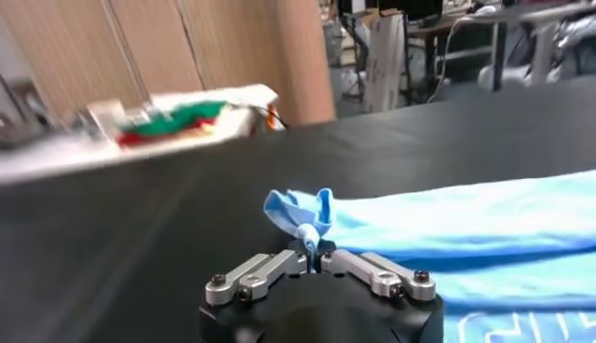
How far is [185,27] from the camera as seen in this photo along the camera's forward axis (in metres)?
1.54

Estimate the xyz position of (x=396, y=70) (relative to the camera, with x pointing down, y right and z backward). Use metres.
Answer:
(-0.769, 0.709, -2.259)

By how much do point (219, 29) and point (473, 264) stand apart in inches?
66.75

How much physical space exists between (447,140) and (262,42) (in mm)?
1552

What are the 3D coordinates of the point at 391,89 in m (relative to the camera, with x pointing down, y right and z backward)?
(-0.642, 0.694, -2.329)

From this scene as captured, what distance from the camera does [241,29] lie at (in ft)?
5.48

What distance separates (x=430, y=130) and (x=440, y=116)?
87 mm

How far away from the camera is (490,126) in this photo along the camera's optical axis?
52.7 centimetres

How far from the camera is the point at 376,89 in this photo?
2.51 meters

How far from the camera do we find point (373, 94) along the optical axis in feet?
8.40

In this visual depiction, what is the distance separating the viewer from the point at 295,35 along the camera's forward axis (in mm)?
1580

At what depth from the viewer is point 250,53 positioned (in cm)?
175.6

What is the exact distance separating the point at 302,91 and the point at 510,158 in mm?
1308

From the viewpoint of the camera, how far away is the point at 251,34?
5.619 ft

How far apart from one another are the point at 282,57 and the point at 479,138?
148.4 cm

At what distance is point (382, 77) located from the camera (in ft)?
7.96

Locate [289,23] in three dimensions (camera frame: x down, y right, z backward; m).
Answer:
(-0.804, -0.062, -1.630)
